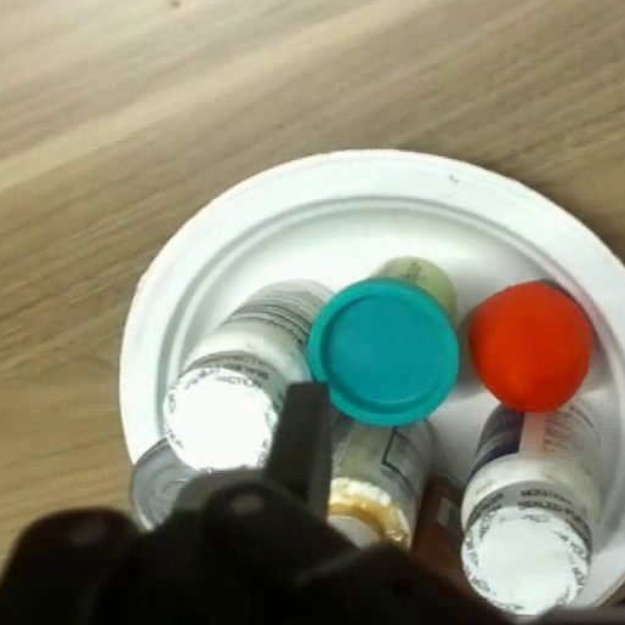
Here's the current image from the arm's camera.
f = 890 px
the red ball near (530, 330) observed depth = 12 inches
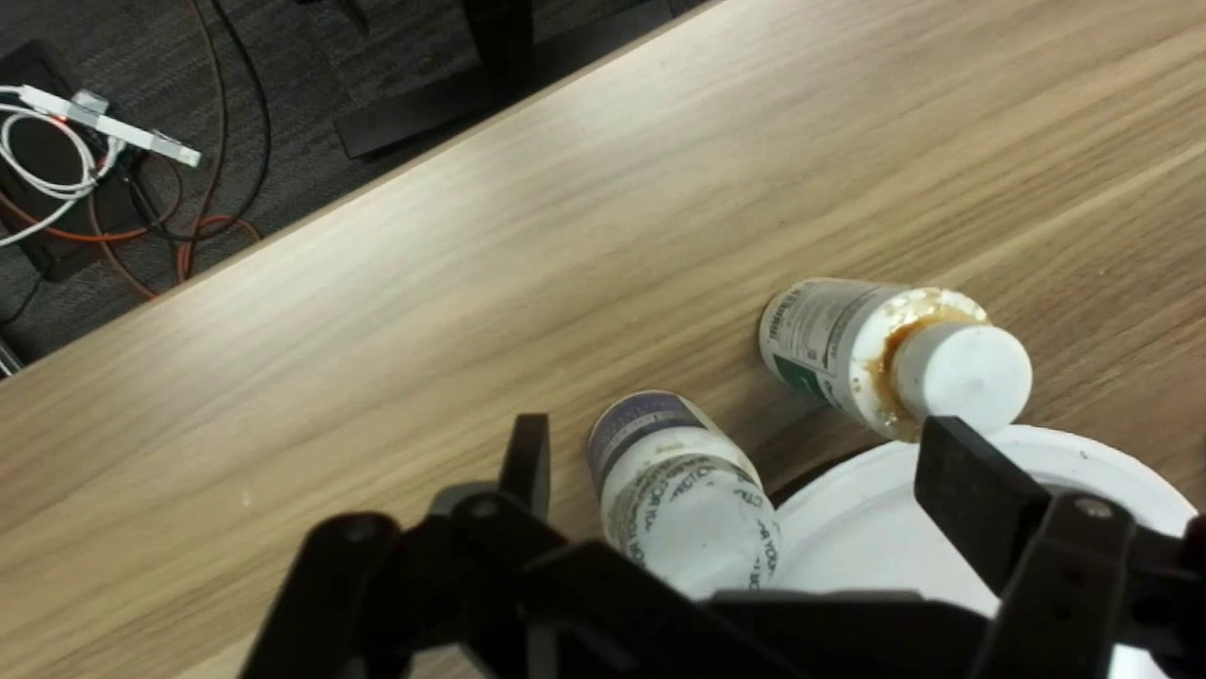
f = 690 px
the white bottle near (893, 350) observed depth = 7 inches
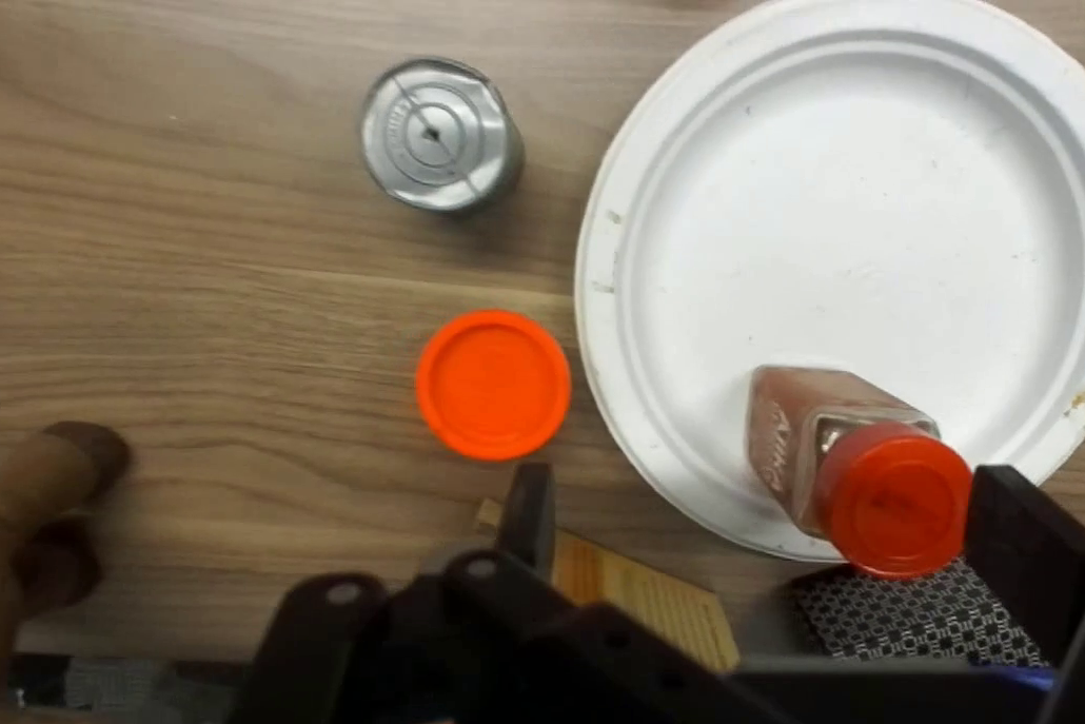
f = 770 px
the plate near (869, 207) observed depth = 12 inches
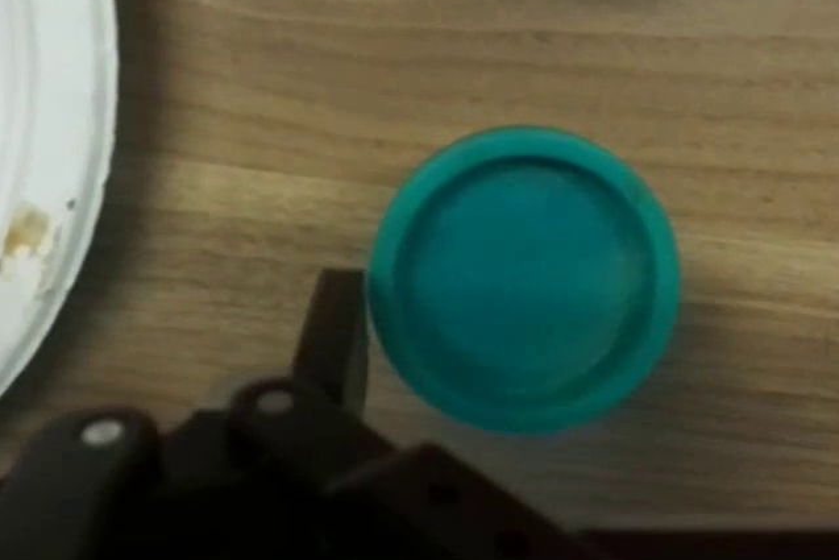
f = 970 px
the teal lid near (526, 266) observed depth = 6 inches
